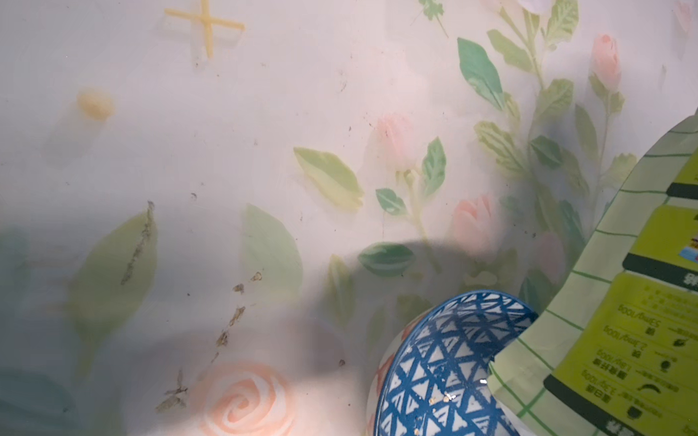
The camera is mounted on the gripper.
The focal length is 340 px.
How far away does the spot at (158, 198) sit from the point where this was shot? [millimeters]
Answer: 166 millimeters
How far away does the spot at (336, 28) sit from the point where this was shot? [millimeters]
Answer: 212 millimeters
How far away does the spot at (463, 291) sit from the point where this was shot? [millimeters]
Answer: 214 millimeters
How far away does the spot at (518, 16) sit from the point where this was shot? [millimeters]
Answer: 271 millimeters
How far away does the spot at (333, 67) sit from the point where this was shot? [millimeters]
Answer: 208 millimeters
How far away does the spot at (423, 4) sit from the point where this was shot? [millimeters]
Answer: 239 millimeters
